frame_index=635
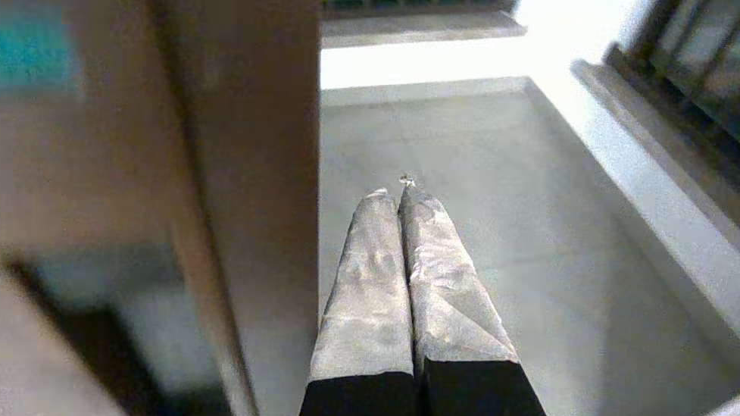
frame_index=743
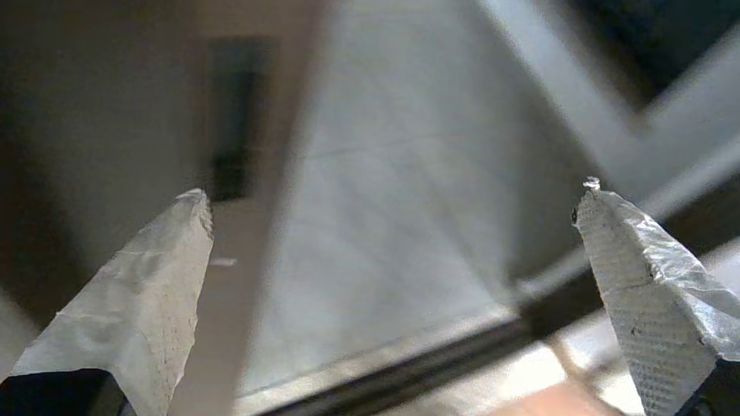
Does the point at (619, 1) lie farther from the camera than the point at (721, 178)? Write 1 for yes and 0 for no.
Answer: 1
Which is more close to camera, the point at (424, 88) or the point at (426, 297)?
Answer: the point at (426, 297)
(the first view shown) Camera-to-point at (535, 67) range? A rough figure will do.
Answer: roughly 1.9 meters
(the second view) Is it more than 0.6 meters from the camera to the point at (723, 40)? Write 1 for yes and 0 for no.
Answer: 1
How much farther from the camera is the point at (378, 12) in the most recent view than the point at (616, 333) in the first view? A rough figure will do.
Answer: 0.5 meters
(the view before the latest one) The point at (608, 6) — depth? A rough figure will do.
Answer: roughly 1.6 meters
